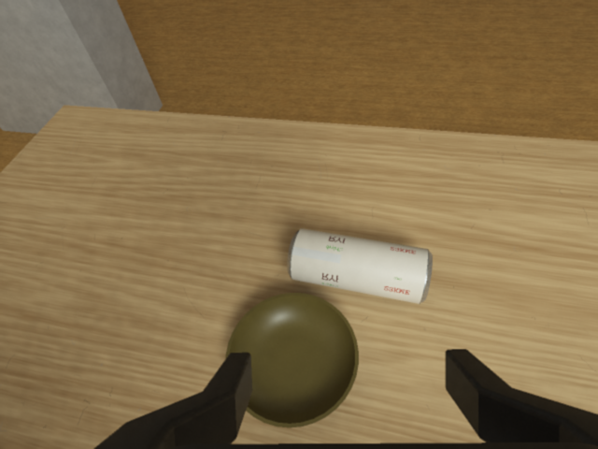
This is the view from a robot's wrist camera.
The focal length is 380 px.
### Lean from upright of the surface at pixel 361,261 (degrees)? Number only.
66

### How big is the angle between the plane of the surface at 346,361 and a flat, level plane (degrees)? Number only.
47

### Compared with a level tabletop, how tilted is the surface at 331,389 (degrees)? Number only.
37

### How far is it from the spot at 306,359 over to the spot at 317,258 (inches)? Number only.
3.7

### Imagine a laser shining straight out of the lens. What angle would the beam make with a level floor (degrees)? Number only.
52

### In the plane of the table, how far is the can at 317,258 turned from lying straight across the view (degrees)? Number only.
15

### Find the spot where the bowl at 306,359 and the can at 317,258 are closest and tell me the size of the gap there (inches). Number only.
0.6

